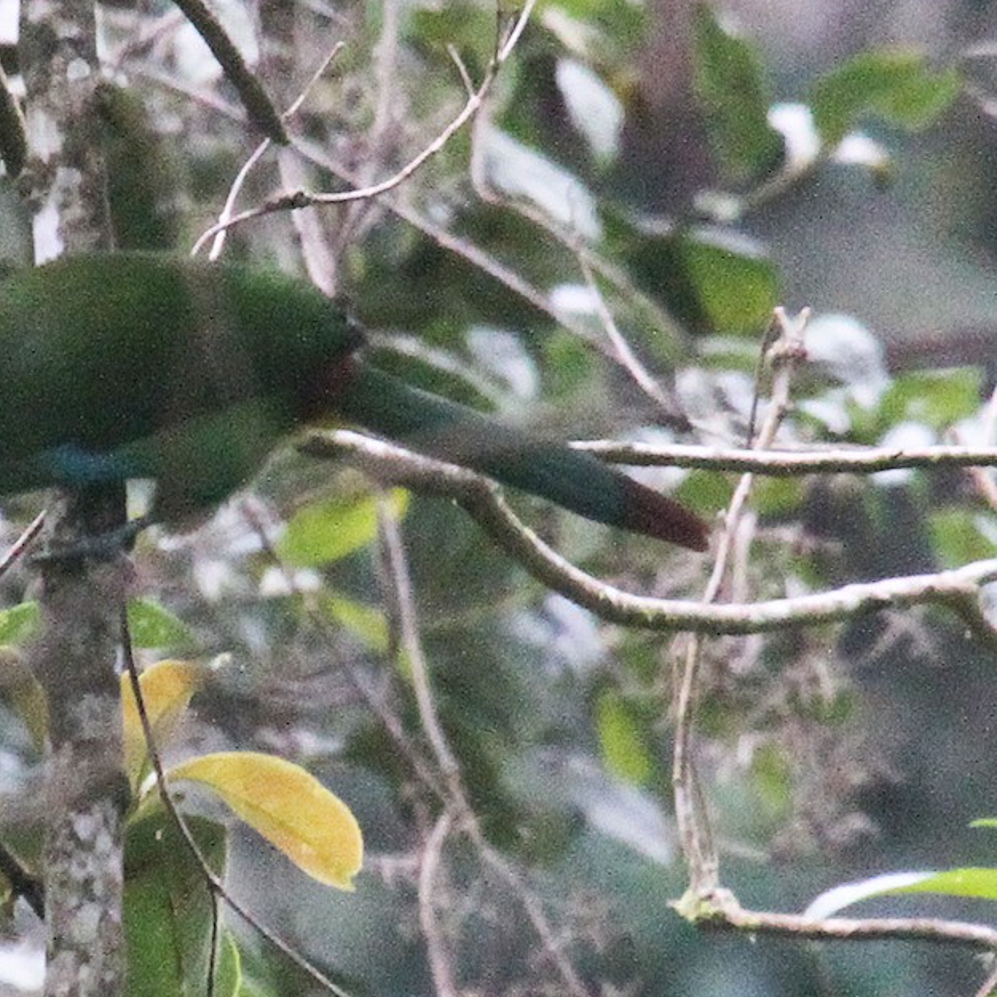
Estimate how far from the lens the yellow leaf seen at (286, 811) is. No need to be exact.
950 mm
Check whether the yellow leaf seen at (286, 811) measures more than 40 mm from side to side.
no
